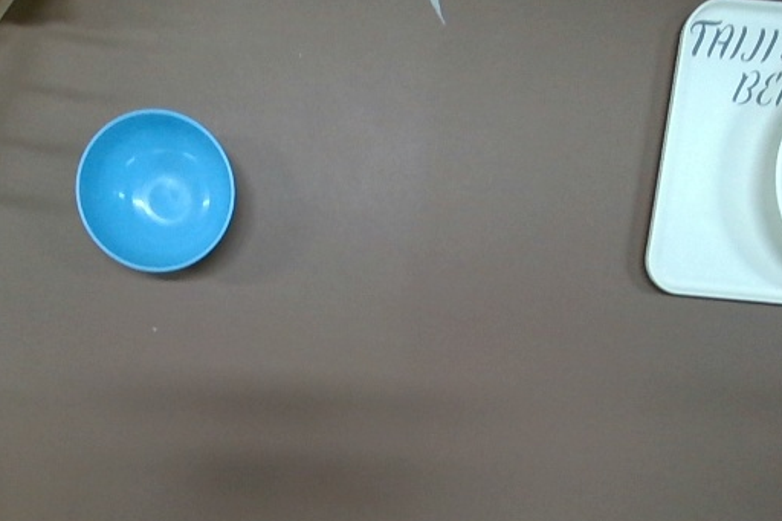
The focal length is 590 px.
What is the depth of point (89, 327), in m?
0.561
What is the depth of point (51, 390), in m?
0.568
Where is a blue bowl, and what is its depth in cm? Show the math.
Pixel: (155, 182)
Edge pixels: (155, 109), (155, 271)
Size in pixels = 271 - 109 = 162 px
True size ≈ 13.6 cm
Distance from the camera = focal length · true size / size in pixels = 590 · 13.6 / 162 = 49.5 cm
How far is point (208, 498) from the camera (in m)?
0.583
